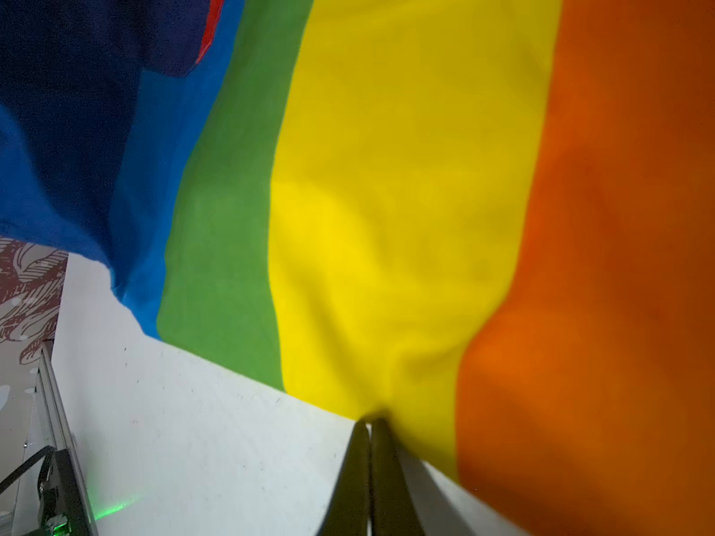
(1) Which is closer: point (534,319), point (299,418)?
Solution: point (534,319)
(2) Compute the depth of point (209,479) in camera coordinates. Measure in cm.
Solution: 15.8 centimeters
(3) Point (211,270) is less than 30 centimeters from camera, true? Reply YES or NO.
Solution: YES
(4) If I'm looking through this camera, how far away is point (236,322) (cm)?
Solution: 13.5 centimeters
(5) please estimate depth for point (189,454)
Measure in cm.
Solution: 17.3 centimeters
(6) what depth is point (444,48) at
Measure in cm.
Solution: 7.0 centimeters
(7) Judging from the image, how far is point (534,319) from point (189,454) (cm)?
Solution: 19.2 centimeters
